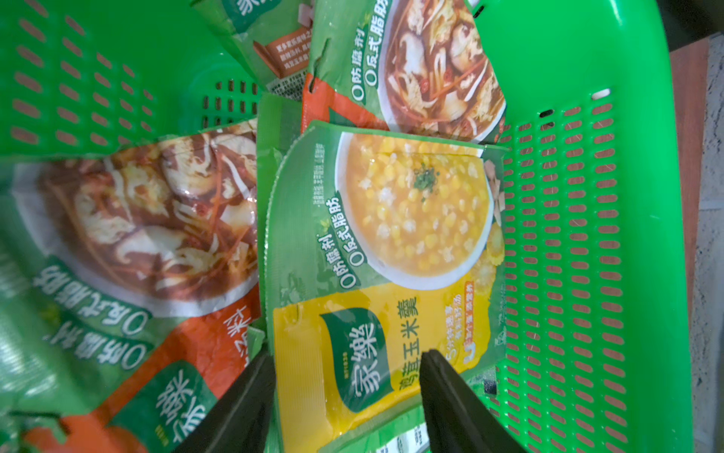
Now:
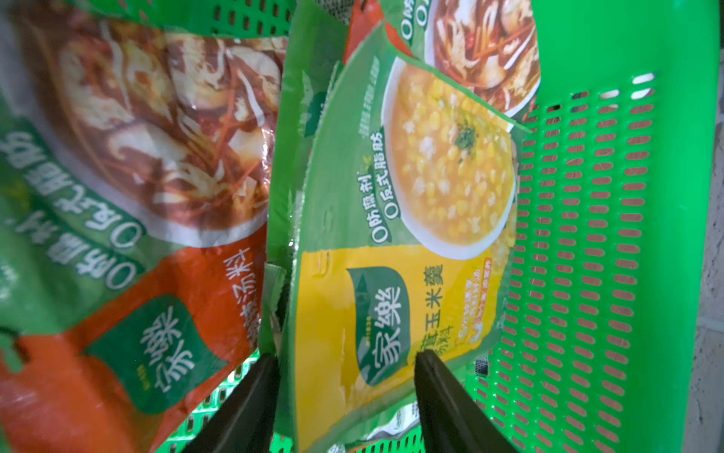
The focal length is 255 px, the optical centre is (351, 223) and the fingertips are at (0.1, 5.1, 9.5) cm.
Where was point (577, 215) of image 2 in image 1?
[559, 229]
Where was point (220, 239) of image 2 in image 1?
[218, 304]
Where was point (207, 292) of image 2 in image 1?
[213, 351]
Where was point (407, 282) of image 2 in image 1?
[380, 317]
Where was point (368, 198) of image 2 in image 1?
[332, 253]
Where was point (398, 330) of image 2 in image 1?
[376, 361]
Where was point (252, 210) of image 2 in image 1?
[246, 271]
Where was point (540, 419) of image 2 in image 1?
[551, 423]
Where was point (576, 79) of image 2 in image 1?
[539, 99]
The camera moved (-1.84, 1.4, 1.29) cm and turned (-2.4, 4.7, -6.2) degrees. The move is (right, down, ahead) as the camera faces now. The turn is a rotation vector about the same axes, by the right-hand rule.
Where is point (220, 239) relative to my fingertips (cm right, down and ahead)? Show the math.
Same point in image 1: (218, 304)
Lens distortion: small, but non-square pixels can throw off triangulation
Depth by eye ≈ 8.8 cm
Right of the camera = (x − centre x) × depth ÷ focal length = (220 − 351) × 8.8 ÷ 255 = -4.5 cm
Down from the camera = (y − centre y) × depth ÷ focal length = (239 − 223) × 8.8 ÷ 255 = 0.6 cm
Offset = (right, down, depth) − fingertips = (-4.5, 0.6, 8.8) − (0.1, 5.1, 9.5) = (-4.6, -4.5, -0.7) cm
Would the fingertips close on that exact spot? no
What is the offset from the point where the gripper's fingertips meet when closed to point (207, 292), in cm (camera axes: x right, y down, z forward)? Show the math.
Same point in image 1: (213, 351)
Lens distortion: small, but non-square pixels can throw off triangulation
Depth by eye ≈ 8.8 cm
Right of the camera ≈ -5.0 cm
Down from the camera ≈ 2.2 cm
Offset = (right, down, depth) − fingertips = (-5.0, 2.2, 8.8) − (0.1, 5.1, 9.5) = (-5.1, -2.9, -0.7) cm
Would the fingertips close on that exact spot? no
